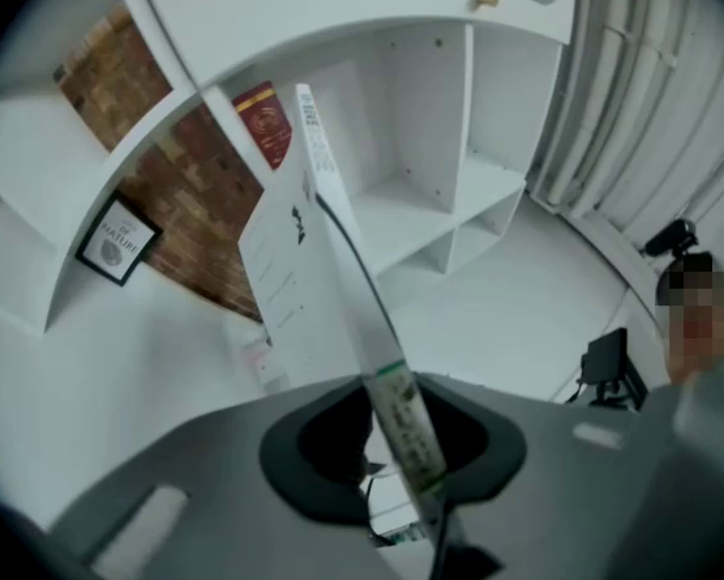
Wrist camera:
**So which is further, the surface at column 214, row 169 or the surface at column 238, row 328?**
the surface at column 238, row 328

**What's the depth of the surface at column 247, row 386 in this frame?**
about 65.1 cm

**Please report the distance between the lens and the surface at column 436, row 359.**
about 89.1 cm

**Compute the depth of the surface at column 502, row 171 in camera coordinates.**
about 46.1 cm

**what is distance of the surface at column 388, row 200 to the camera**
about 51.3 cm

